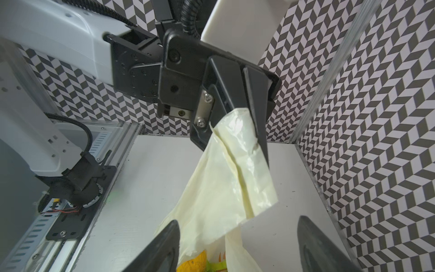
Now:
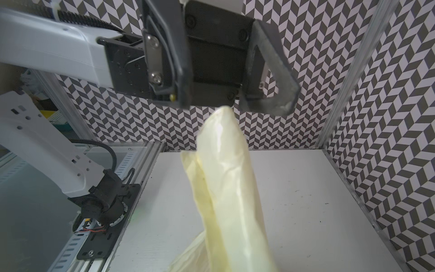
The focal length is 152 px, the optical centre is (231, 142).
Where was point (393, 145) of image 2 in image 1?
[350, 146]
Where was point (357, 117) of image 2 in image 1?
[325, 118]
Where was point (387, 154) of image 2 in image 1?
[344, 152]
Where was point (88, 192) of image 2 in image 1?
[60, 174]
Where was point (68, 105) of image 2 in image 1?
[26, 71]
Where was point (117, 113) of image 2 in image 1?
[88, 88]
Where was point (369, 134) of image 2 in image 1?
[333, 135]
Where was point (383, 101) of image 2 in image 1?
[346, 108]
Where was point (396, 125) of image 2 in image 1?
[354, 129]
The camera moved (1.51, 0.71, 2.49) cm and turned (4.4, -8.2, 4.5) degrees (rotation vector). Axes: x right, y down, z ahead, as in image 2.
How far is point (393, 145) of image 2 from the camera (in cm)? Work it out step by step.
Match in image 1: (350, 146)
Lens distortion: small
Without the rotation = (350, 146) rotated by (-4.4, 8.2, -4.5) degrees = (391, 147)
Parallax in x = 391 - 393 = -2 px, too small to triangulate
Depth ≈ 41.3 cm
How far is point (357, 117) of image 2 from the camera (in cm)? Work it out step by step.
Match in image 1: (325, 118)
Lens distortion: small
Without the rotation = (325, 118) rotated by (-4.4, 8.2, -4.5) degrees = (355, 119)
Parallax in x = 355 - 357 = -2 px, too small to triangulate
Depth ≈ 52.9 cm
